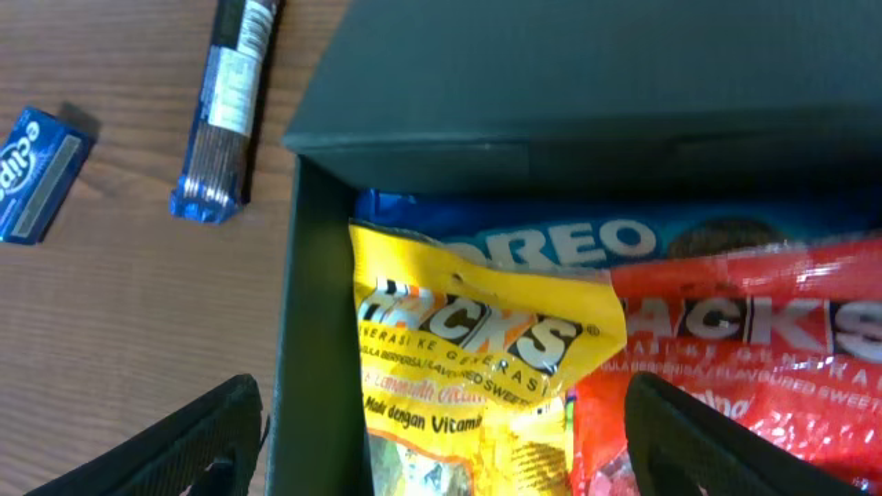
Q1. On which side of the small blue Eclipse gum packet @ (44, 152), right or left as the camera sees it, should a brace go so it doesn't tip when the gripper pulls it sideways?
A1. right

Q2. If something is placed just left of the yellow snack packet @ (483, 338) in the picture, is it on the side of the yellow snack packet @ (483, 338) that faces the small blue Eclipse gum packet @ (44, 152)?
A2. yes

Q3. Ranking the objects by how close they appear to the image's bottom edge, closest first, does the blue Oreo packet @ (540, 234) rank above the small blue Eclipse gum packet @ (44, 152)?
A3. yes

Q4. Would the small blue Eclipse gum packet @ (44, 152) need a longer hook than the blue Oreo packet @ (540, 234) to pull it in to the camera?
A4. yes

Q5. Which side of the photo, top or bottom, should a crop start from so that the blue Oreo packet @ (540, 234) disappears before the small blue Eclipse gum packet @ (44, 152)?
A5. bottom

